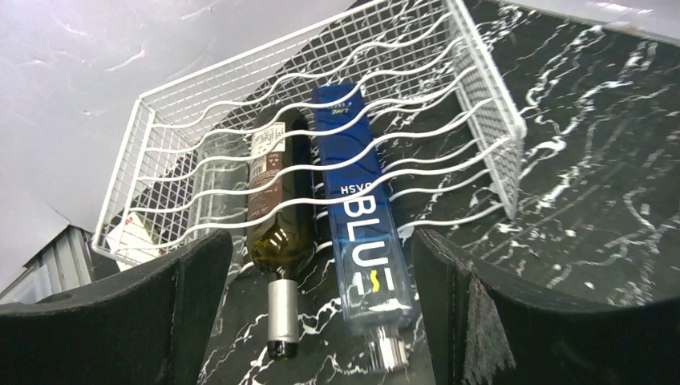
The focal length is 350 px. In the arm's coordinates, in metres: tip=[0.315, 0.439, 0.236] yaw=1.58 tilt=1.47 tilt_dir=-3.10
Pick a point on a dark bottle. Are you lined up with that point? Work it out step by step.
Dark bottle: at (281, 238)
Spot straight below the gripper: (402, 325)
Offset right in the image ~ -0.108 m
Offset up in the image ~ 0.092 m
Image right, in the arm's axes = (cos(yaw), sin(yaw)) = (cos(1.58), sin(1.58)) = (-0.009, 1.000)
Image up, in the arm's axes = (-sin(yaw), cos(yaw)) = (-1.000, -0.009)
Move = offset right * image right + offset up * image up = -0.108 * (-0.009, 1.000) + 0.092 * (-1.000, -0.009) = (-0.091, -0.109) m
Goal = tip + move = (0.315, 0.439) + (-0.091, -0.109) = (0.224, 0.330) m
Distance to move = sqrt((-0.091)**2 + (-0.109)**2) = 0.142 m
Lined up (within 0.02 m)? 0.142 >= 0.02, so no
